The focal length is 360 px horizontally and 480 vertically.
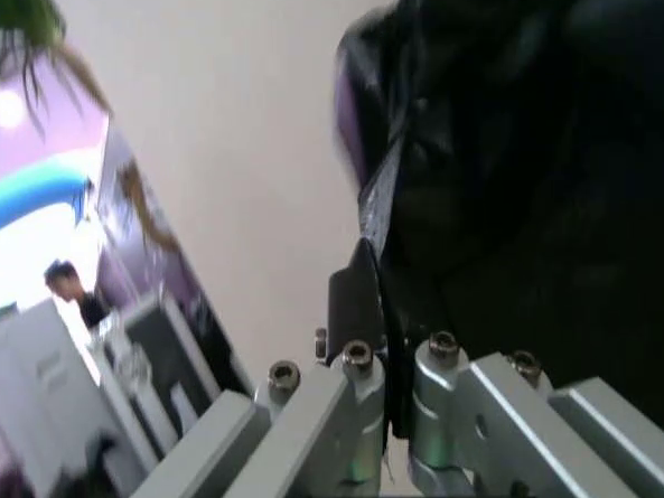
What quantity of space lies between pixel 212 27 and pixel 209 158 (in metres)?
0.142

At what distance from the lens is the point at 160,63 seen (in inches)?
21.55

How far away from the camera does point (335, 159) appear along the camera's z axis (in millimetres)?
382

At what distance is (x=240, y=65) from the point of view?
435 millimetres

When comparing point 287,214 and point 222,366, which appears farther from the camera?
point 222,366

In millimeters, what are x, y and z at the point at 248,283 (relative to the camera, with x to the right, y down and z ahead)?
(-133, 41, 578)

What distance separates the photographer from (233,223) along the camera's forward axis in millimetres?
551

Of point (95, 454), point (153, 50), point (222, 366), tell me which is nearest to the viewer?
point (153, 50)

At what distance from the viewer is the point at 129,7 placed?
1.826 feet

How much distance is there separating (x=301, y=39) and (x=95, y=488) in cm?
86.4

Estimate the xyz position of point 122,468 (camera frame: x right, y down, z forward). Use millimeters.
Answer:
(-536, 422, 922)

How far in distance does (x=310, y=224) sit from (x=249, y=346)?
0.921 ft

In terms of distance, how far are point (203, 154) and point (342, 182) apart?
0.268 meters

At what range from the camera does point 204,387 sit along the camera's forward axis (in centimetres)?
105.2

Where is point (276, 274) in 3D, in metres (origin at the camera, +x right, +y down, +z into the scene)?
(-0.079, 0.028, 0.517)

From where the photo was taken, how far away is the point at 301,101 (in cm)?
38.9

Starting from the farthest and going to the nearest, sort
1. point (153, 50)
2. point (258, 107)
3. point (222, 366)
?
point (222, 366), point (153, 50), point (258, 107)

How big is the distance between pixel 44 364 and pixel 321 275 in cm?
132.5

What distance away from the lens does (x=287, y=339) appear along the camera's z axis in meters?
0.551

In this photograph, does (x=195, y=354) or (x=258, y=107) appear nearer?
(x=258, y=107)

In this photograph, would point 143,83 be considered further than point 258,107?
Yes

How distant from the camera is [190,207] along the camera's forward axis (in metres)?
0.624

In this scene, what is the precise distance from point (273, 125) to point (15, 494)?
93.0 centimetres
